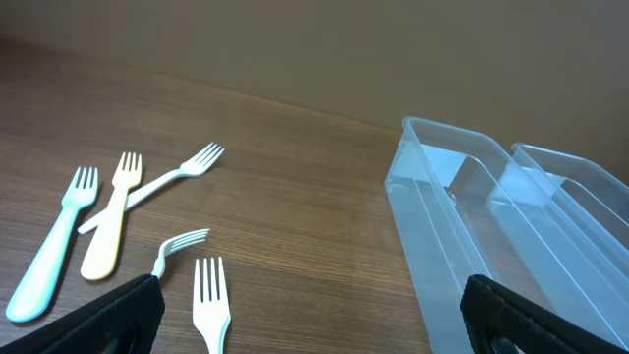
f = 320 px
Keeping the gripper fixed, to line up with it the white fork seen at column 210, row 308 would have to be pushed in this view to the right.
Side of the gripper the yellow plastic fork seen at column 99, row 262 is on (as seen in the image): left
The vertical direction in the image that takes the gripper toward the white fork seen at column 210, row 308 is down.
